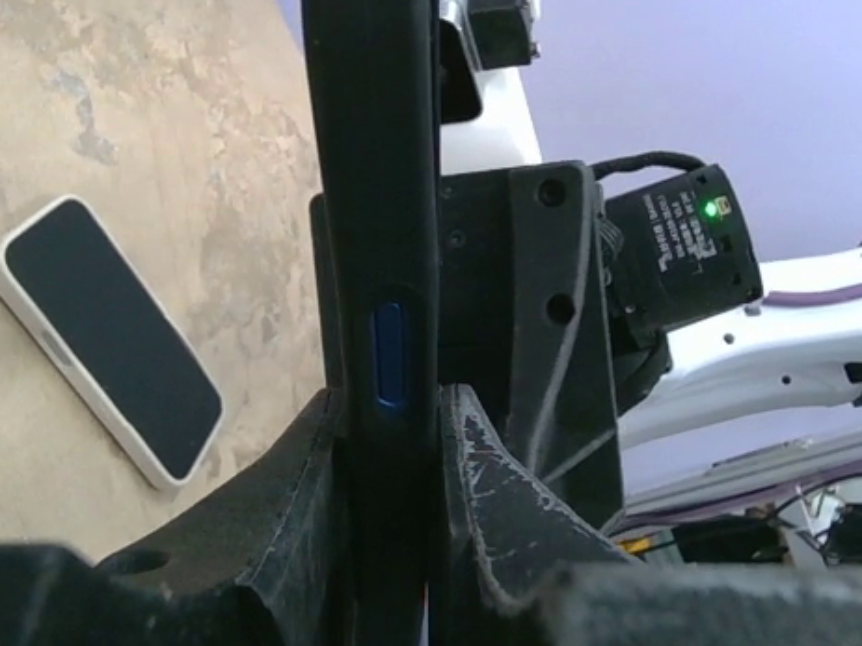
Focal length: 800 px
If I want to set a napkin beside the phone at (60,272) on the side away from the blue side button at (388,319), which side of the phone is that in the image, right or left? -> left
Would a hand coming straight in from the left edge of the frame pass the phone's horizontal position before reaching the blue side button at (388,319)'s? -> yes
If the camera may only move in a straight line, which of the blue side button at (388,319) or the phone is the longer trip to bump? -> the phone
